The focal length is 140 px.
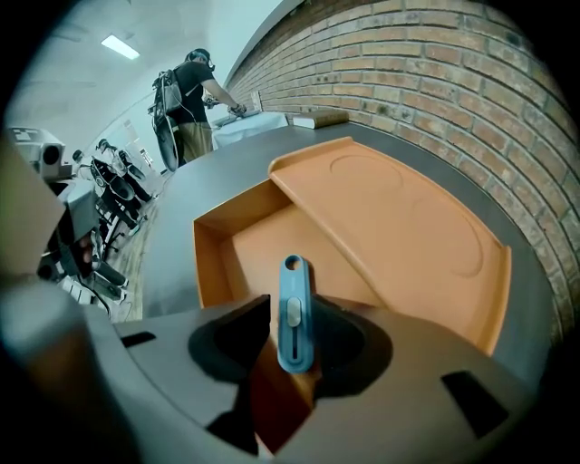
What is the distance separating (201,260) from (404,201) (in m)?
0.192

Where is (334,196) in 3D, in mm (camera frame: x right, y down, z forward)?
(39, -30, 113)

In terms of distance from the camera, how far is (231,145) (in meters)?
0.501

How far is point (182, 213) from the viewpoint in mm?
253

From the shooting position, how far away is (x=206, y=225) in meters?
0.152

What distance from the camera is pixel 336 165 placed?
141 mm

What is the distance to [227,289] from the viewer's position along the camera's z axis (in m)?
0.133

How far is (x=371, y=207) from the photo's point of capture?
0.327 feet

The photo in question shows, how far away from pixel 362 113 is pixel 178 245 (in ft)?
2.486

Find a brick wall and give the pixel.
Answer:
(435, 64)

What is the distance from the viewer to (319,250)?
152 millimetres

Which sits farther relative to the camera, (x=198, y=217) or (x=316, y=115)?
(x=316, y=115)

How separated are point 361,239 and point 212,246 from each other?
0.162 metres

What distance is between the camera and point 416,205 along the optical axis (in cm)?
9.3

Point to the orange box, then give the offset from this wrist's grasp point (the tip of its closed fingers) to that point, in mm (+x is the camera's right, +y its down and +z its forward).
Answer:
(207, 246), offset (-90, -35, 38)

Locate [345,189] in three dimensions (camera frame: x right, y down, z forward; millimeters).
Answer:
(50, -37, 116)

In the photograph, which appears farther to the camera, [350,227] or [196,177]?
[196,177]

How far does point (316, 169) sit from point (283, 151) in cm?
27.4

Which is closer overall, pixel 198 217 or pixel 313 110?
pixel 198 217
